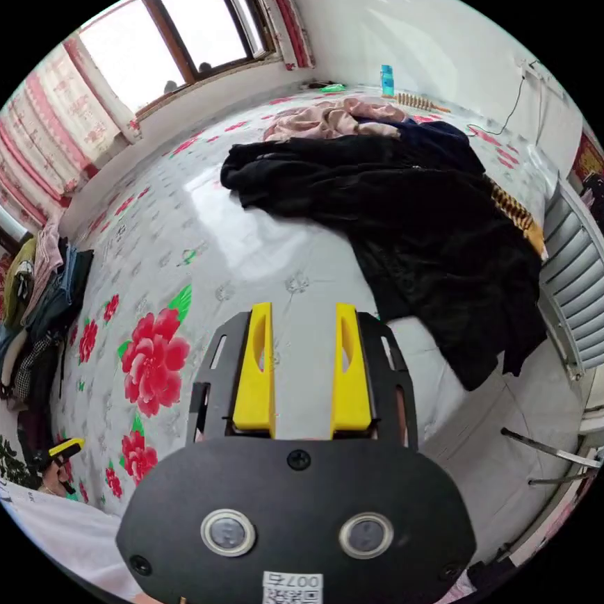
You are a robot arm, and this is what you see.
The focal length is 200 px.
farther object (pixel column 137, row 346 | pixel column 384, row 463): pixel column 137, row 346
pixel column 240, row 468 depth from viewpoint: 4.0 centimeters
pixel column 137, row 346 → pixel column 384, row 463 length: 40.0 centimeters
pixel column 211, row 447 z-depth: 4.4 centimeters
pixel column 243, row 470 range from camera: 4.0 centimeters
